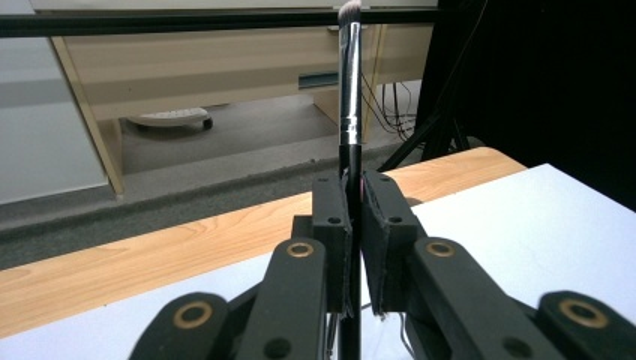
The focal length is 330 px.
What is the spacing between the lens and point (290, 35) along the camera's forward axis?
1.277 metres

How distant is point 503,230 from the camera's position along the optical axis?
0.376m

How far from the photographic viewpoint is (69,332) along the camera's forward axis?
25.2 cm

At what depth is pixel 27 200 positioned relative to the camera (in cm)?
114.5

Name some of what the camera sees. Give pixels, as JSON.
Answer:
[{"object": "makeup brush", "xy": [348, 83]}]

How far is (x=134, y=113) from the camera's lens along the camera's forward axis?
1180 mm

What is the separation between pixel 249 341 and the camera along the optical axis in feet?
0.157

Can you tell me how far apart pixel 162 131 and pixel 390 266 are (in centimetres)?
188.1

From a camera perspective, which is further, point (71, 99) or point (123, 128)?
point (123, 128)

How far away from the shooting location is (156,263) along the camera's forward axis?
333 mm

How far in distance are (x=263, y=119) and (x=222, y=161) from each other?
0.480 meters

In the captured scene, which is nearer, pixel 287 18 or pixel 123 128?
pixel 287 18

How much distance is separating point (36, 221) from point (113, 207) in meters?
0.246

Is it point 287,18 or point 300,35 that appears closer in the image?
point 287,18

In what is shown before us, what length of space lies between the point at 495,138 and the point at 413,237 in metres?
1.432

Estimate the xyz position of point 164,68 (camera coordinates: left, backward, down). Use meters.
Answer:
(0.540, -1.133, -0.391)

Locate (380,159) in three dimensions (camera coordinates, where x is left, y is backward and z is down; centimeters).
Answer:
(-31.7, -168.4, -10.5)

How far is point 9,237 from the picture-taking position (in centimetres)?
110.9
